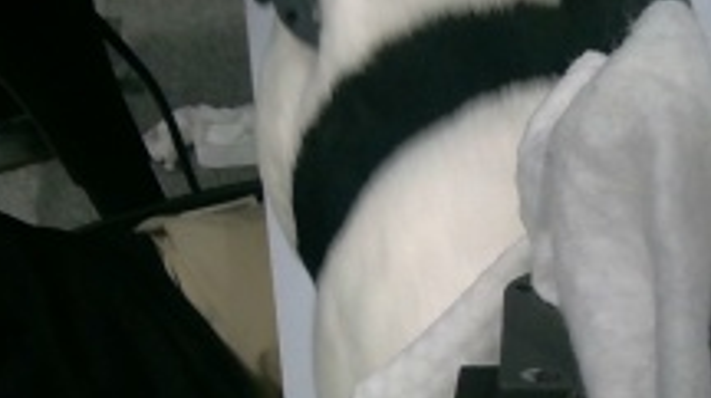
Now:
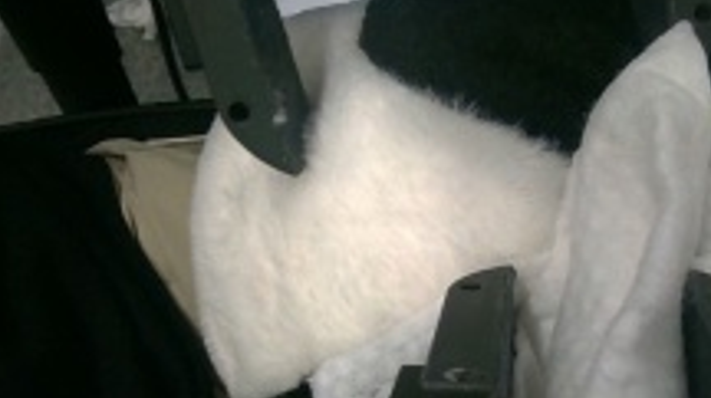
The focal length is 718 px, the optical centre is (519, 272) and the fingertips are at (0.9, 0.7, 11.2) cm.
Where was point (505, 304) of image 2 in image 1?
[415, 98]
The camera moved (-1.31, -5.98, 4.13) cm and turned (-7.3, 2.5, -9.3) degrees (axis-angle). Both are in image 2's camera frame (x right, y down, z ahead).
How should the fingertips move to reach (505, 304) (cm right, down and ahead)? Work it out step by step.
Same point in image 1: (415, 98)
Lens distortion: small
With the camera's turn undone = (415, 98) rotated by (7.3, -2.5, 9.3) degrees = (417, -22)
Shift in y = -22 - 304 = -326 px
Pixels from centre = -22 - 272 = -294 px
Depth = (focal length × move down - pixels from centre × move ahead) / shift = (718 × (-5.98) - (-294) × 4.13) / (-326) = (-4293.64 - (-1214.22)) / (-326) = -3079.42 / (-326) = 9.4 cm
Right of the camera = (x - centre x) × depth / focal length = (505 - 519) × 9.4 / 718 = -0.2 cm
Down from the camera = (y - centre y) × depth / focal length = (304 - 272) × 9.4 / 718 = 0.4 cm
From the fingertips = (right, down, depth) - fingertips = (-0.2, 0.4, 9.4) - (0.9, 0.7, 11.2) = (-1.1, -0.3, -1.8) cm
Between the fingers? yes
